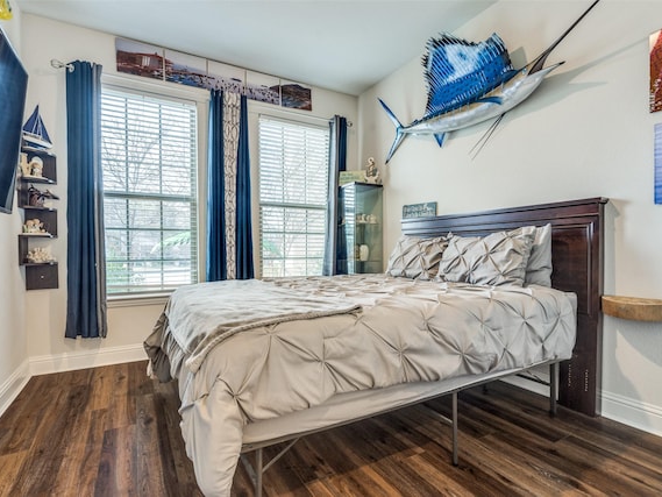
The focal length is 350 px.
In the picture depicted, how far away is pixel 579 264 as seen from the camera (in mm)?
2140

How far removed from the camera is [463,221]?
9.47 ft

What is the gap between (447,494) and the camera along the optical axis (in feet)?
4.59

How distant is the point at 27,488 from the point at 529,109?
3.54 metres

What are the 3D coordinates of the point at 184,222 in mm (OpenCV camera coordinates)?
(-1471, -257, 3450)

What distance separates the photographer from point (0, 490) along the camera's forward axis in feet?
4.64

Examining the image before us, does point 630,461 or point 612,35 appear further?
point 612,35

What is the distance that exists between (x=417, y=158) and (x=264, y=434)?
305 cm

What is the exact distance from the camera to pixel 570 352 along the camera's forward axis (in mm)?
2013

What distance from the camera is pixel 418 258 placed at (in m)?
2.85

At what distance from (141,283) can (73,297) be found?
0.53m

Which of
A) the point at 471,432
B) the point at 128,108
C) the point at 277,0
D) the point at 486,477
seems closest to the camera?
the point at 486,477

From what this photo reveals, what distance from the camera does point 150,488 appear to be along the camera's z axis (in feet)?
4.69

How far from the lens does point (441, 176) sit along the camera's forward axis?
10.7ft

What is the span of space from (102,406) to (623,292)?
3.25m

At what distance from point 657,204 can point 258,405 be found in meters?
2.28

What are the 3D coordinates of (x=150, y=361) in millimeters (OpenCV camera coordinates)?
(-1231, 769, 2346)

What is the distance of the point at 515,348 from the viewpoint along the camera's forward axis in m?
1.77

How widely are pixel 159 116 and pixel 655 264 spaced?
395 centimetres

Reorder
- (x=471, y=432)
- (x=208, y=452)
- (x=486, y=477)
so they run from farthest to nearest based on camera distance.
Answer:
(x=471, y=432) → (x=486, y=477) → (x=208, y=452)

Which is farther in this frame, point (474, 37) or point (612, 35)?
point (474, 37)

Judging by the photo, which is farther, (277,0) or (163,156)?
(163,156)

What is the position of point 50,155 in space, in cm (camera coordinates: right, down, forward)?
(-232, -77, 284)
